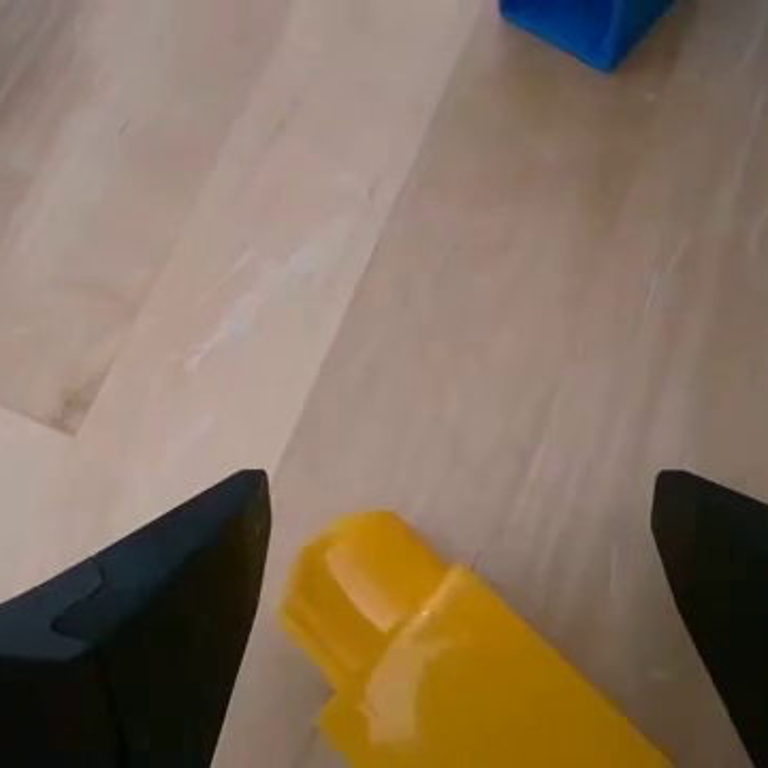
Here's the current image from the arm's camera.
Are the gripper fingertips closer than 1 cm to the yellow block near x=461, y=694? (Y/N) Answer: N
